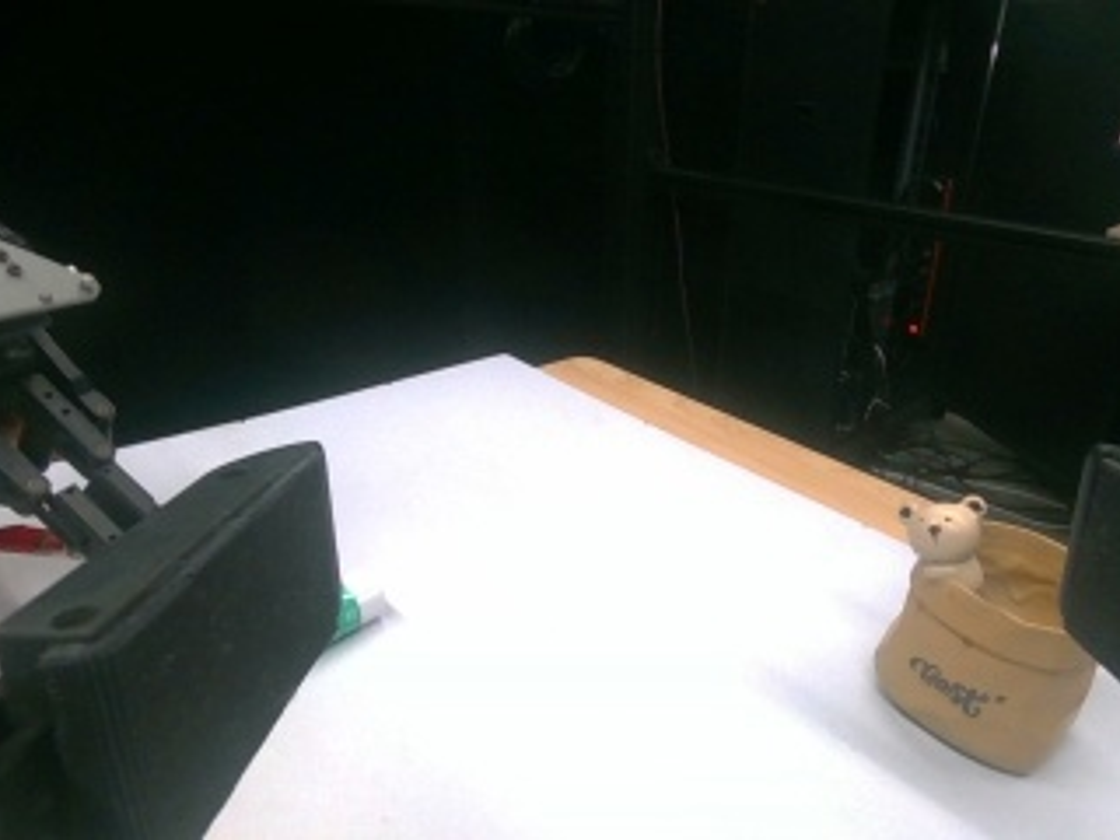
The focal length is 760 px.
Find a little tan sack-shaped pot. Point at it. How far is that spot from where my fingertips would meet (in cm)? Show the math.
Where the fingertips would meet: at (675, 464), depth ≈ 11.2 cm
Little tan sack-shaped pot: at (985, 673), depth ≈ 29.4 cm
Forward = object depth − fingertip depth = 29.4 − 11.2 = 18.2 cm
Right of the fingertips ≈ 13.5 cm
Down from the fingertips ≈ 9.2 cm
Total distance = √(forward² + right² + down²) = √(18.2² + 13.5² + 9.2²) = 24.5 cm
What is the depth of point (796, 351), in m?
1.60
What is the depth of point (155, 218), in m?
1.04
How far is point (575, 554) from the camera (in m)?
0.44
